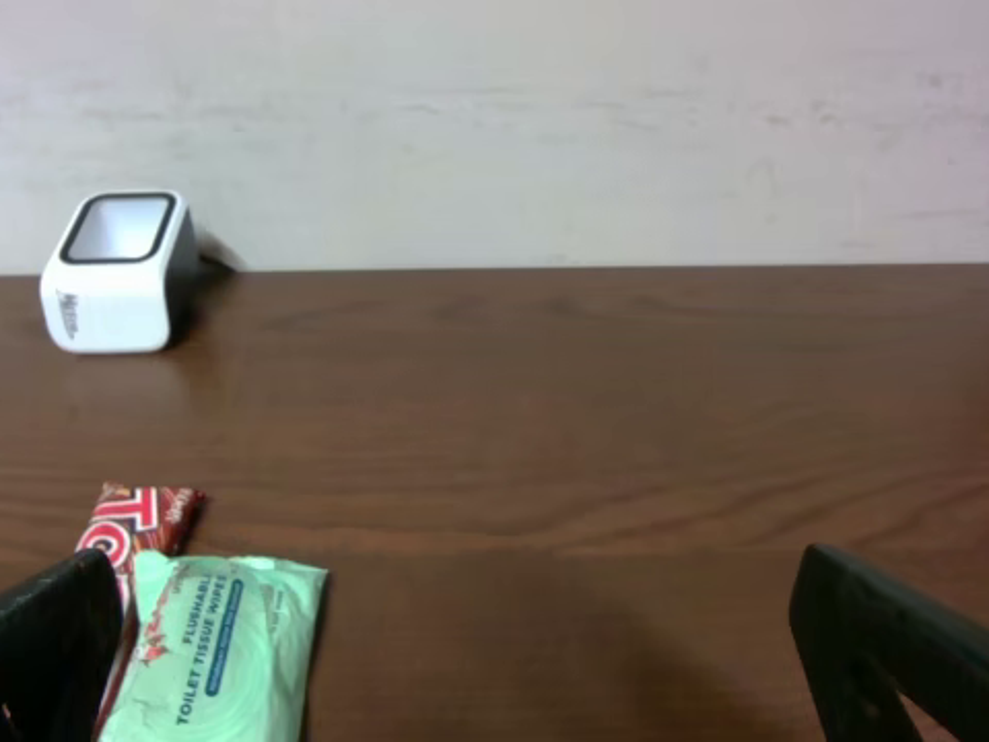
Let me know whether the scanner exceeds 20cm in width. no
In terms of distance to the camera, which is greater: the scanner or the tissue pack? scanner
